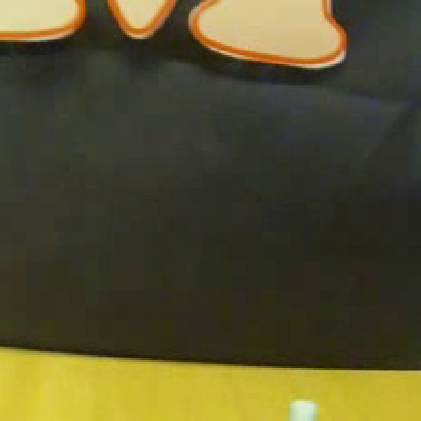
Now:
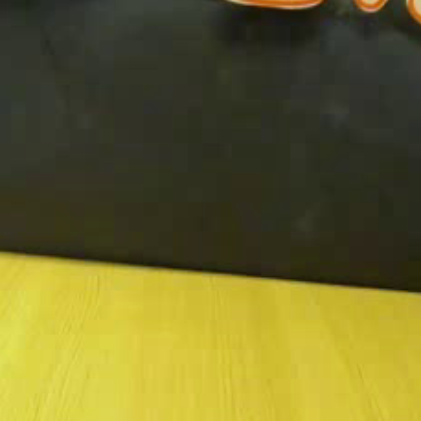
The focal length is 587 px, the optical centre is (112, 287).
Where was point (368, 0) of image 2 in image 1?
[137, 24]
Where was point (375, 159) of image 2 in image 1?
[154, 213]
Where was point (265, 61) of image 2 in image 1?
[13, 104]
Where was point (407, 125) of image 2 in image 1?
[193, 172]
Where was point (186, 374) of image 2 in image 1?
out of view
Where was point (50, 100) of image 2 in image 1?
out of view
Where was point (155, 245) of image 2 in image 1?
out of view
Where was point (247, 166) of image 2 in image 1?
out of view
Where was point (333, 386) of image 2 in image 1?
out of view
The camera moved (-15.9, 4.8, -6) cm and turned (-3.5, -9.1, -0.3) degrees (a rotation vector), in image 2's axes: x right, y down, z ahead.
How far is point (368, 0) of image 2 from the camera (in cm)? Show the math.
Same point in image 1: (137, 24)
Lens distortion: too large to triangulate
Depth by eye ≈ 47.5 cm
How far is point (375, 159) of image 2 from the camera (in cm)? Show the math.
Same point in image 1: (154, 213)
Lens distortion: too large to triangulate
Depth by eye ≈ 56.9 cm
